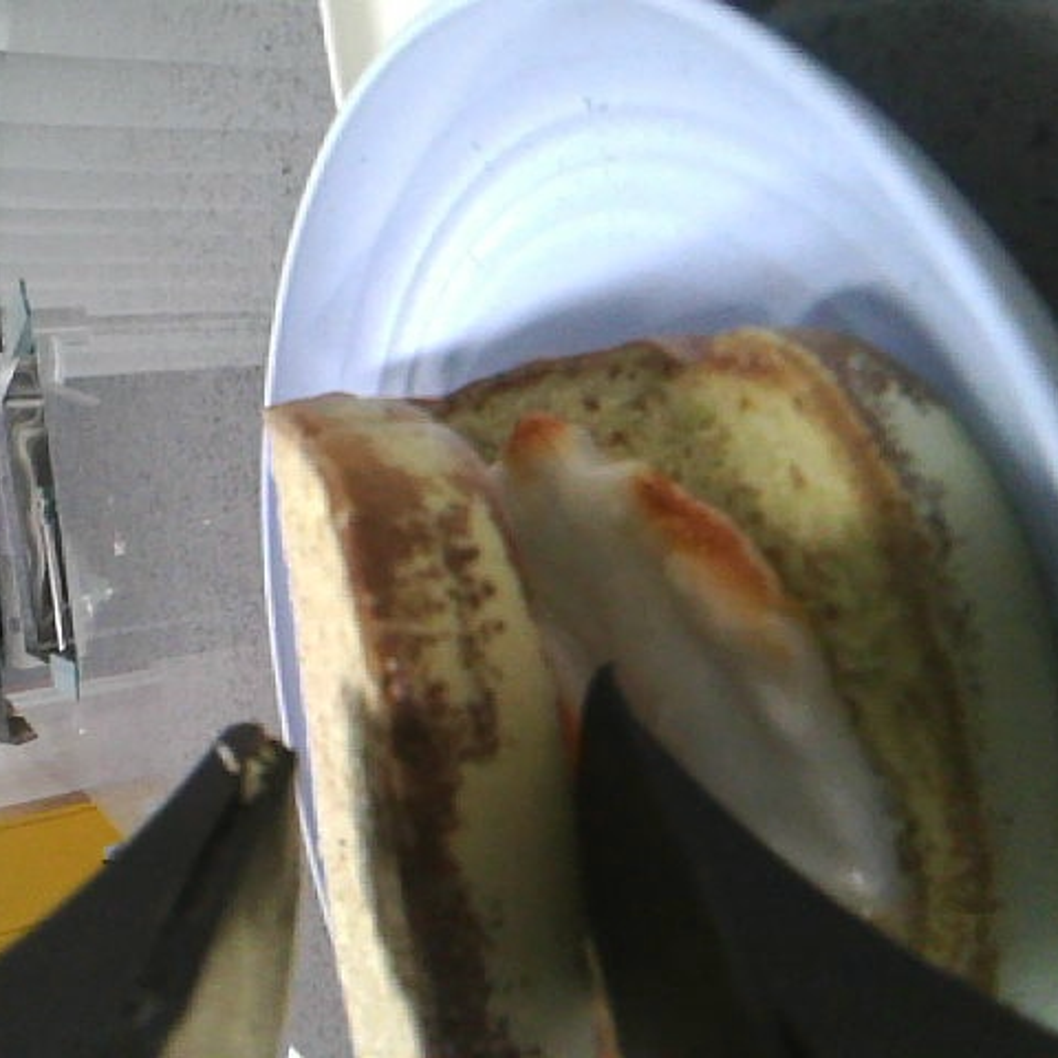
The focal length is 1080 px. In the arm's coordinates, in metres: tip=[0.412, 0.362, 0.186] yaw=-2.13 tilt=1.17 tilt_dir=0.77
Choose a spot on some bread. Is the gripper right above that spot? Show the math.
Bread: pixel (446, 843)
Where the gripper would land: (435, 801)
Error right in the image ≈ 0.014 m
Error up in the image ≈ 0.002 m
Image right, in the arm's axes = (cos(yaw), sin(yaw)) = (cos(-2.13), sin(-2.13)) = (-0.531, -0.848)
Image up, in the arm's axes = (-sin(yaw), cos(yaw)) = (0.848, -0.531)
Move = error right × image right + error up × image up = 0.014 × (-0.531, -0.848) + 0.002 × (0.848, -0.531) = (-0.006, -0.013) m
Goal = tip + move = (0.412, 0.362) + (-0.006, -0.013) = (0.406, 0.349) m
Distance to move = √((-0.006)² + (-0.013)²) = 0.014 m
Lined up (within 0.02 m)? 0.014 < 0.02, so yes
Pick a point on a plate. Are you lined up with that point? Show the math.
Plate: pixel (549, 177)
Where the gripper would land: (435, 801)
Error right in the image ≈ -0.058 m, after correcting for the viewing angle (in raw pixels, the point is right of the landing spot)
Error up in the image ≈ 0.076 m
Image right, in the arm's axes = (cos(yaw), sin(yaw)) = (cos(-2.13), sin(-2.13)) = (-0.531, -0.848)
Image up, in the arm's axes = (-sin(yaw), cos(yaw)) = (0.848, -0.531)
Move = error right × image right + error up × image up = -0.058 × (-0.531, -0.848) + 0.076 × (0.848, -0.531) = (0.095, 0.009) m
Goal = tip + move = (0.412, 0.362) + (0.095, 0.009) = (0.507, 0.371) m
Distance to move = √(0.095² + 0.009²) = 0.095 m
Lined up (within 0.02 m)? 0.095 ≥ 0.02, so no
